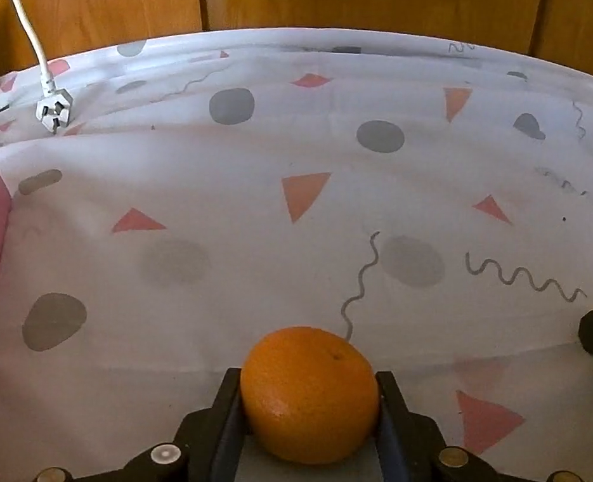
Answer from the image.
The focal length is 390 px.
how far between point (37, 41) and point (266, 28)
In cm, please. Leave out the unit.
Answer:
22.7
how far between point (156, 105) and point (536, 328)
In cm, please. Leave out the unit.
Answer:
26.4
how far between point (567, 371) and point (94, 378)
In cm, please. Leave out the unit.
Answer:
17.8
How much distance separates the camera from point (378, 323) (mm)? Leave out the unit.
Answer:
139
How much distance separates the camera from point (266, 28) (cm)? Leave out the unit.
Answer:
36.4
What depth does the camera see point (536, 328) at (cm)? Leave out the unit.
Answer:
13.6
